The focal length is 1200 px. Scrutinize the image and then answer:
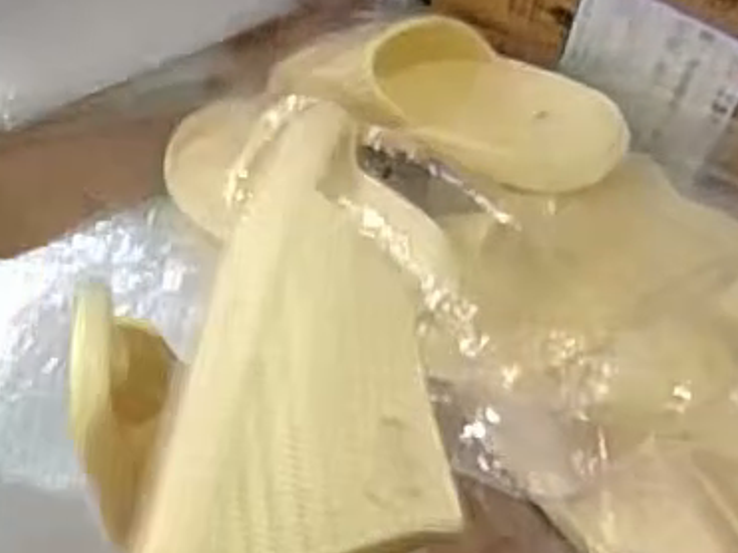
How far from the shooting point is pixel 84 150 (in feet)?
2.685

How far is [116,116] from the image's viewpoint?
819 millimetres

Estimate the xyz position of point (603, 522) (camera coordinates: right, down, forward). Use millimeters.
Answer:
(121, 130, 671)

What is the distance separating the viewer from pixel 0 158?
0.799m

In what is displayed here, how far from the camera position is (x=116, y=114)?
0.819 m

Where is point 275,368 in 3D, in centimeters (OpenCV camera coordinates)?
(-2.4, 2.3, 29.6)

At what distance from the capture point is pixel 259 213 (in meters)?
0.307

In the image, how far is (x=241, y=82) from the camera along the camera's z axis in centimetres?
83.3

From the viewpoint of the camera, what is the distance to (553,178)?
0.732 m

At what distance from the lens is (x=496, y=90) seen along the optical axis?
0.754 meters

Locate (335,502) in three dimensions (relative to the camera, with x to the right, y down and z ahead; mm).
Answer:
(-9, 54, 293)

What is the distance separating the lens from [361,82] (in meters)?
0.735
